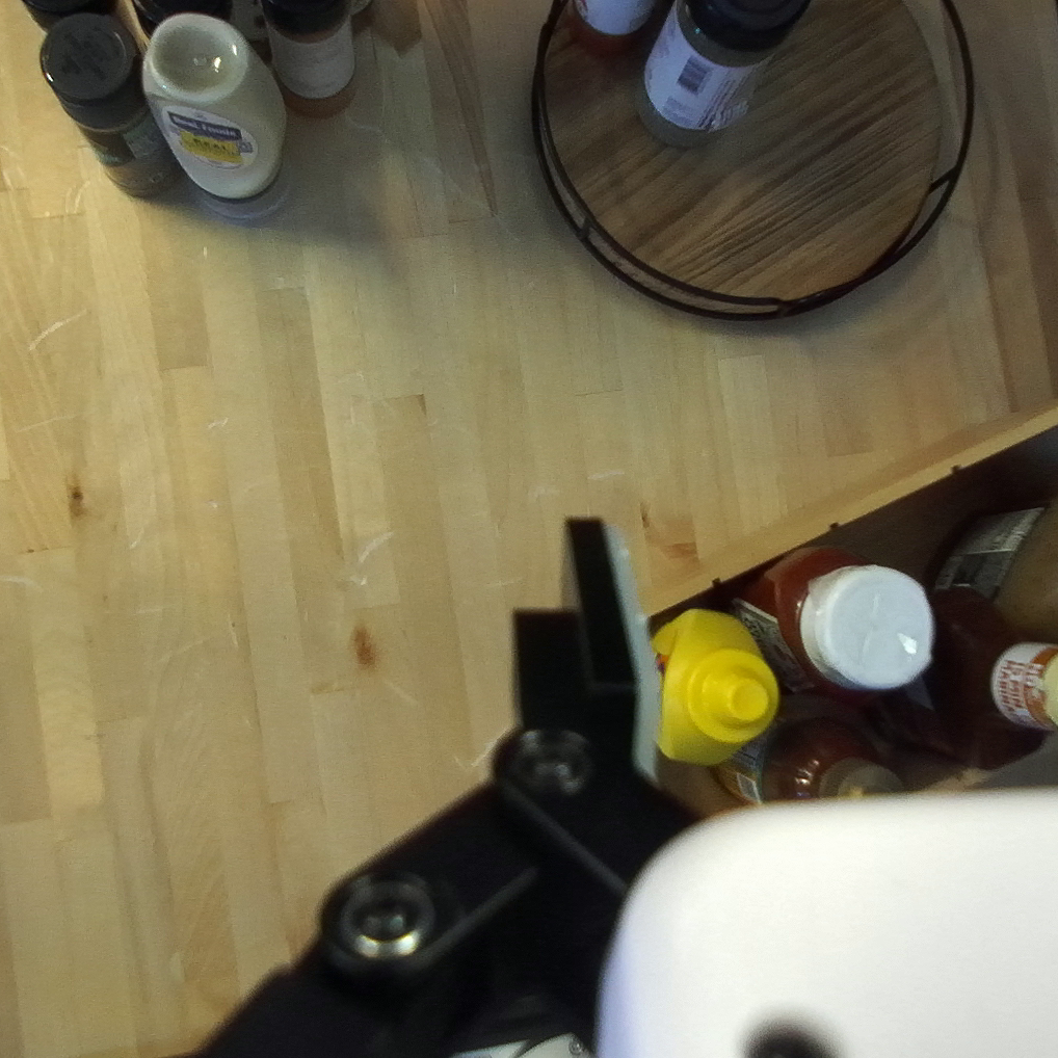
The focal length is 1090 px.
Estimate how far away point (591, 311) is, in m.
0.617
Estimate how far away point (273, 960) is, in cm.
58.1
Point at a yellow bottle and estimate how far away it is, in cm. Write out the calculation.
Pixel: (717, 691)
Opposite edges: (711, 611), (721, 760)
Size in the image = √((721 − 711)² + (760 − 611)²) = 149 px
Real size ≈ 6.8 cm
Distance = focal length × real size / size in the image = 1090 × 6.8 / 149 = 49.7 cm
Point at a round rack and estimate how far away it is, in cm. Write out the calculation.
Pixel: (745, 223)
Opposite edges: (538, 159), (967, 159)
Size in the image = 967 − 538 = 429 px
Real size ≈ 24.6 cm
Distance = focal length × real size / size in the image = 1090 × 24.6 / 429 = 62.5 cm
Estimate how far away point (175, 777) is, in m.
0.583
